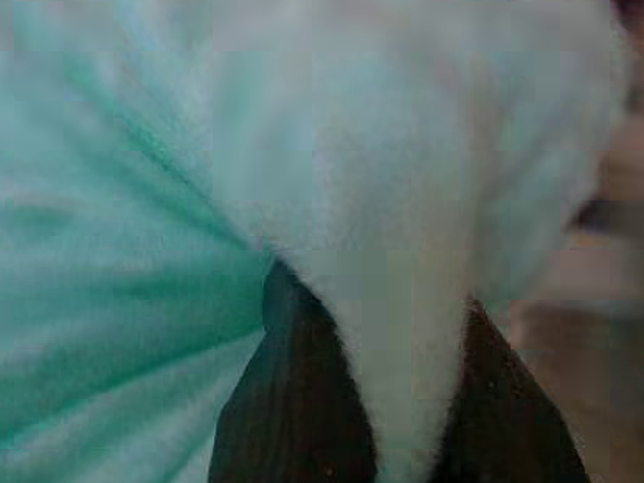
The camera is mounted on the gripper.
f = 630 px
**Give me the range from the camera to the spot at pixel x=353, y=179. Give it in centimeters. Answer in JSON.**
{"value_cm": 7.2}

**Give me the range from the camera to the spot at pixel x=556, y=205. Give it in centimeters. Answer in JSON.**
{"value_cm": 13.0}

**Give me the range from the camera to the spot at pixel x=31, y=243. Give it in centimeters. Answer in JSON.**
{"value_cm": 9.8}

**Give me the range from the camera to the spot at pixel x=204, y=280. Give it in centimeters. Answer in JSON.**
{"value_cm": 9.5}

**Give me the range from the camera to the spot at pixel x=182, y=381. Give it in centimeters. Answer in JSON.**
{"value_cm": 9.4}

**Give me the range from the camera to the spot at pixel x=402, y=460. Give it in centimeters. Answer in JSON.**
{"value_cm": 6.4}

